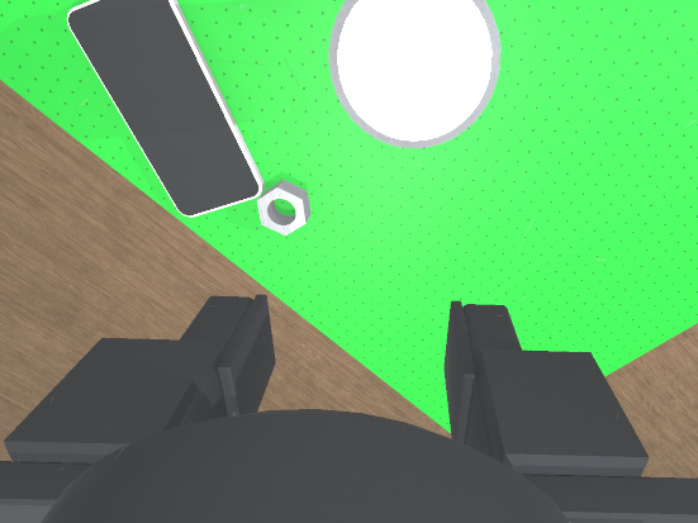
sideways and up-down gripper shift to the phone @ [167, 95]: left by 14.2 cm and up by 2.3 cm
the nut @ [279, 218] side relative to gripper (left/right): left
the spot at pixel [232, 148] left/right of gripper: left
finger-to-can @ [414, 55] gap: 10.9 cm
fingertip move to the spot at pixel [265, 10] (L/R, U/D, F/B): left by 7.4 cm, up by 7.1 cm and forward by 21.7 cm
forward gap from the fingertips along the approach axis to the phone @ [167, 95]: 20.9 cm
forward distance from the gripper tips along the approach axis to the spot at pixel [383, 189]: 21.4 cm
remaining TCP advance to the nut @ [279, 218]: 20.7 cm
